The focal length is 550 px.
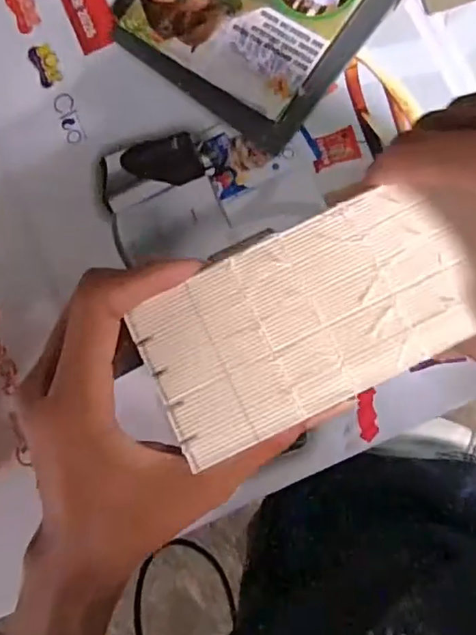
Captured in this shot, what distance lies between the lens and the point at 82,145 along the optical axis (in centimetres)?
40.9

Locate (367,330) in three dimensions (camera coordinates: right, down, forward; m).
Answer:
(0.051, 0.005, 0.211)

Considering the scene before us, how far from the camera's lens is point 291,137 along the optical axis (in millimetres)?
376

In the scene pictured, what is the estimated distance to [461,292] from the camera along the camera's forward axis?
0.205 m

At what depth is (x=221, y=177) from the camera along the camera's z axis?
387mm

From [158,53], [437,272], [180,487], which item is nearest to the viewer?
[437,272]

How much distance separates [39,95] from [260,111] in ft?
0.558

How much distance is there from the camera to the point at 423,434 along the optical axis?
1.730 ft

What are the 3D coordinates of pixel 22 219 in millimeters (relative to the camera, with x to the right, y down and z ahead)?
(-155, -74, 420)

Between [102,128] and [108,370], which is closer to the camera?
[108,370]

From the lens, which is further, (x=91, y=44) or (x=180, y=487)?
(x=91, y=44)

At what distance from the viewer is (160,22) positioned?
0.395 meters

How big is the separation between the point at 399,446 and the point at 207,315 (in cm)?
36.5

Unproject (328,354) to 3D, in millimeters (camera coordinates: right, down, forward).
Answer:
(36, 14, 214)

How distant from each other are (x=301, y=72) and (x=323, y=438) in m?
0.254

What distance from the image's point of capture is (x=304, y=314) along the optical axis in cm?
21.7

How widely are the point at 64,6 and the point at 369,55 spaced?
0.237 m

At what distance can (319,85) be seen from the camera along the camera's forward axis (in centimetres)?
37.1

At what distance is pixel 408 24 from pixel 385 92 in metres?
0.052

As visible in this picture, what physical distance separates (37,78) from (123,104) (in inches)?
2.87

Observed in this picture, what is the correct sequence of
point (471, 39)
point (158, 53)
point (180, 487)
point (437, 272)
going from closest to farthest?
point (437, 272) < point (180, 487) < point (471, 39) < point (158, 53)

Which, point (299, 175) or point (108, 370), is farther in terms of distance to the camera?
point (299, 175)

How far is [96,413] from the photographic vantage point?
21.6cm
